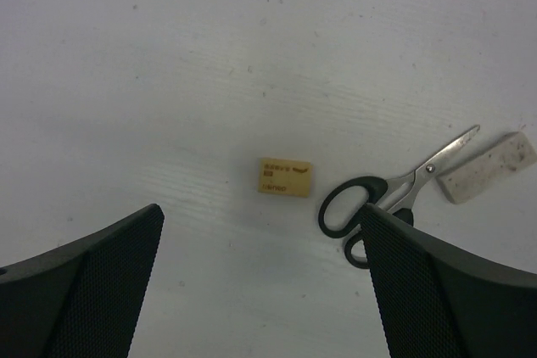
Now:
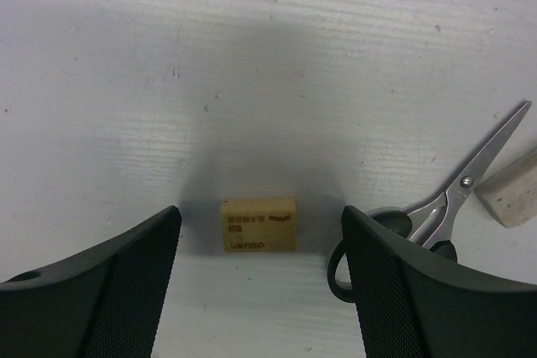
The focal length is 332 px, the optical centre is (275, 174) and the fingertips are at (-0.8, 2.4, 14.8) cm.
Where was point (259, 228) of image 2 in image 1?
[284, 176]
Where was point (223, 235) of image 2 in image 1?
[259, 177]
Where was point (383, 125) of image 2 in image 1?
[375, 119]
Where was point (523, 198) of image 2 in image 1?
[466, 180]
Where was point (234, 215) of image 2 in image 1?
[269, 163]
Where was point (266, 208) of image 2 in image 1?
[291, 163]
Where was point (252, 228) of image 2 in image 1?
[280, 175]
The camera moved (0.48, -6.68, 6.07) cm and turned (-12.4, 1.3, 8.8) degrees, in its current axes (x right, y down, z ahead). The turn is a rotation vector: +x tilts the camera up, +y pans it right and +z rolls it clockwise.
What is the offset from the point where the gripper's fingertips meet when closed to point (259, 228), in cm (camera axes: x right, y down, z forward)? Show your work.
Match in image 1: (284, 176)
Lens distortion: small
Corrected for the turn = (284, 176) rotated by (12.4, -1.3, -8.8) degrees = (271, 103)
Shift in y = 103 - 228 = -125 px
Pixels from centre = 103 - 174 = -71 px
Depth = (focal length * move down - pixels from centre * move ahead) / shift = (332 * (-6.68) - (-71) * 6.07) / (-125) = (-2217.76 - (-430.97)) / (-125) = -1786.79 / (-125) = 14.3 cm
Right of the camera = (x - centre x) * depth / focal length = (259 - 275) * 14.3 / 332 = -0.7 cm
Down from the camera = (y - centre y) * depth / focal length = (228 - 174) * 14.3 / 332 = 2.3 cm
From the fingertips = (right, down, depth) - fingertips = (-0.7, 2.3, 14.3) - (-0.8, 2.4, 14.8) = (0.1, -0.1, -0.5) cm
Between the fingers? yes
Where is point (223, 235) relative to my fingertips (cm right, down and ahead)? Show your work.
Match in image 1: (259, 177)
Lens distortion: small
Corrected for the turn = (259, 177) rotated by (12.4, -1.3, -8.8) degrees = (246, 107)
Shift in y = 107 - 235 = -128 px
Pixels from centre = 107 - 174 = -67 px
Depth = (focal length * move down - pixels from centre * move ahead) / shift = (332 * (-6.68) - (-67) * 6.07) / (-128) = (-2217.76 - (-406.69)) / (-128) = -1811.07 / (-128) = 14.1 cm
Right of the camera = (x - centre x) * depth / focal length = (223 - 275) * 14.1 / 332 = -2.2 cm
Down from the camera = (y - centre y) * depth / focal length = (235 - 174) * 14.1 / 332 = 2.6 cm
From the fingertips = (right, down, depth) - fingertips = (-2.2, 2.6, 14.1) - (-0.8, 2.4, 14.8) = (-1.4, 0.2, -0.7) cm
Between the fingers? yes
